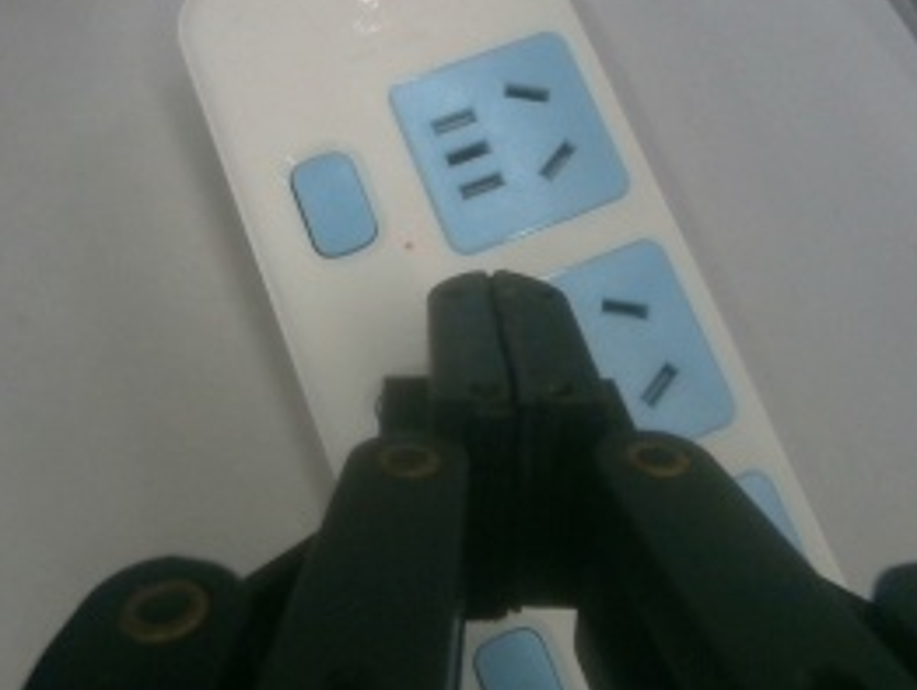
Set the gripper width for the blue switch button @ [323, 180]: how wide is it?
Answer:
1.1cm.
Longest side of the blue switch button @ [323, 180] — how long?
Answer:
1.8cm.
